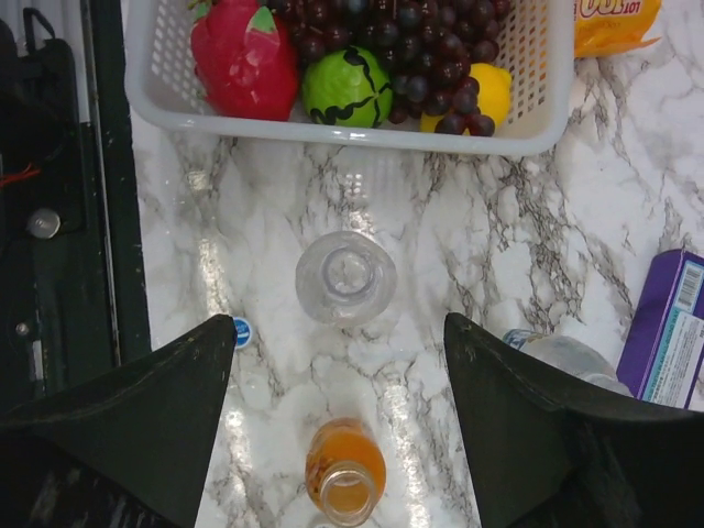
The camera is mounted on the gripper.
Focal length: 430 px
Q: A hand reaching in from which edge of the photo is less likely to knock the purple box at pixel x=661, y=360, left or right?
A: left
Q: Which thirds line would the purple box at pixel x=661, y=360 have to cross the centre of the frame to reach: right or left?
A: left
